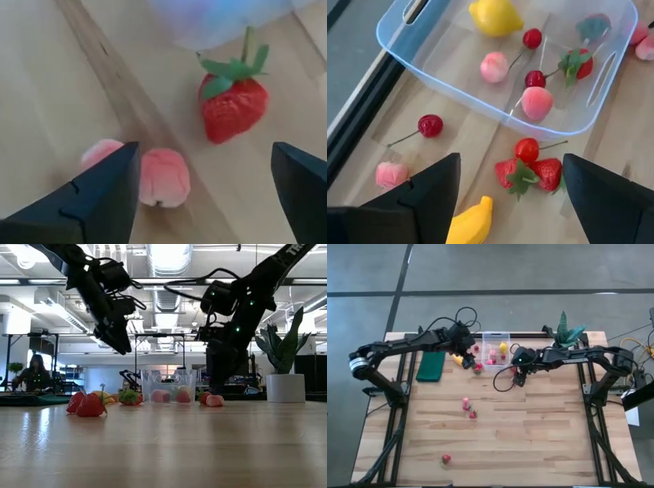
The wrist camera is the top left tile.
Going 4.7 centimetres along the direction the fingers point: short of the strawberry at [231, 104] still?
no
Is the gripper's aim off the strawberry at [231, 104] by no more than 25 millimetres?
yes
